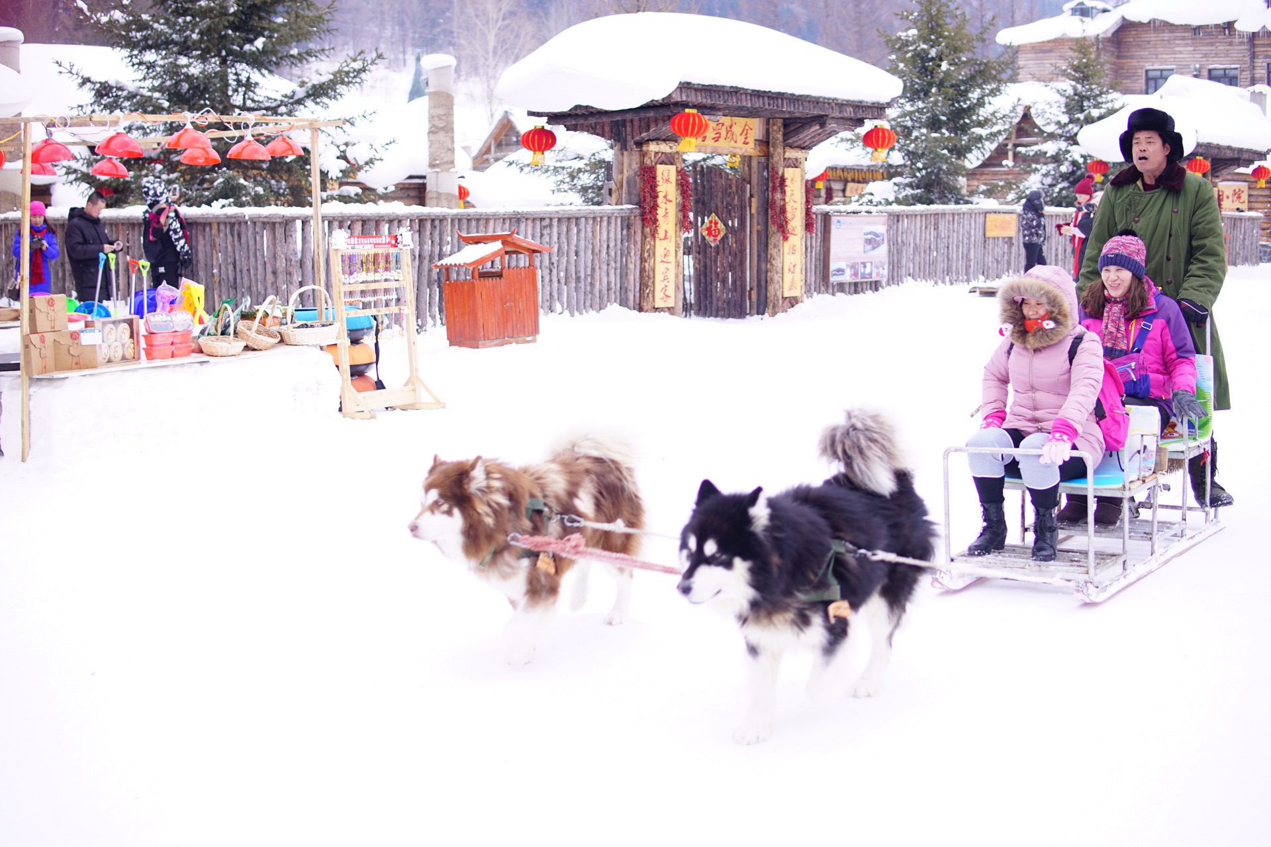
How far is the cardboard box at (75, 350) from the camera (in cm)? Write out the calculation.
Edge pixels: (53, 349), (102, 349)
Real span: about 31.3 cm
Apparent span = 102 - 53 = 49 px
Focal length: about 1050 px
Depth = focal length * real span / apparent span = 1050 * 31.3 / 49 = 670.7 cm
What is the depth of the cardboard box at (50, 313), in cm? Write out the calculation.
Edge pixels: (48, 294), (48, 332)
Real span: about 23.6 cm
Apparent span = 332 - 294 = 38 px
Depth = focal length * real span / apparent span = 1050 * 23.6 / 38 = 652.1 cm
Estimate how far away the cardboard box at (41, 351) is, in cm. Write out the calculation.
Edge pixels: (40, 332), (42, 374)
Real span: about 26.0 cm
Apparent span = sqrt((42 - 40)^2 + (374 - 332)^2) = 42 px
Depth = focal length * real span / apparent span = 1050 * 26.0 / 42 = 650.0 cm
